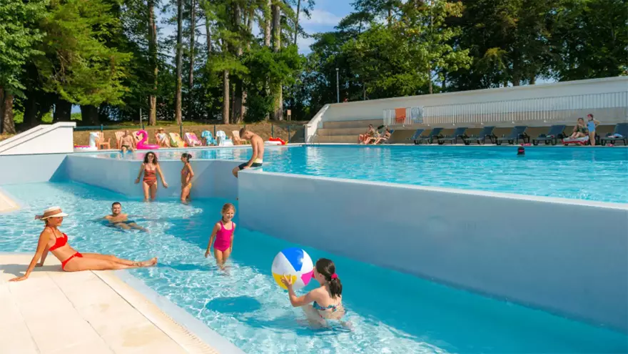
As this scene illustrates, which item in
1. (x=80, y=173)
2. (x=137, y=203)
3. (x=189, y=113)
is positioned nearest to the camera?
(x=137, y=203)

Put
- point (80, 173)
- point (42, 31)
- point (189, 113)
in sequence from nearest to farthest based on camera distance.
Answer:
1. point (80, 173)
2. point (42, 31)
3. point (189, 113)

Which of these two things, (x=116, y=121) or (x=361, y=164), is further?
(x=116, y=121)

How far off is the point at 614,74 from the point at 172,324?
34547 millimetres

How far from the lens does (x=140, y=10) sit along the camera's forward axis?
32.3 m

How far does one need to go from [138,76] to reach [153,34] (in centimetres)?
295

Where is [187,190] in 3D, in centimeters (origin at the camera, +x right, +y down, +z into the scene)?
(-291, 31, 1088)

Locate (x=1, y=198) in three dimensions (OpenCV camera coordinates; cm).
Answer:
(-706, 48, 1070)

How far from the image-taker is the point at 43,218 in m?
4.96

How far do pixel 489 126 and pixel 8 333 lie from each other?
20.6 m

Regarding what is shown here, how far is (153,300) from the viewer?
412 cm

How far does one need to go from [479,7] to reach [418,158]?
23.7 meters

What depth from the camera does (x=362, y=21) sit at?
139 feet

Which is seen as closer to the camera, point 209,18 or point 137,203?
point 137,203

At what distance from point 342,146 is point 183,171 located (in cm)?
1257

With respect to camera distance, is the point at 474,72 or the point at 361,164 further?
the point at 474,72

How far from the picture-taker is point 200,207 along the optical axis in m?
9.94

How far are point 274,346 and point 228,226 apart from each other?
7.88 feet

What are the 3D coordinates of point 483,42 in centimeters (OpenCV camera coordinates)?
(1188, -941, 3325)

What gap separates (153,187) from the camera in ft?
36.5

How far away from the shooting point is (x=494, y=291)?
14.1ft

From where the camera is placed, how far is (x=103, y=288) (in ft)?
14.3

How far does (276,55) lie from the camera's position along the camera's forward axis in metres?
30.9
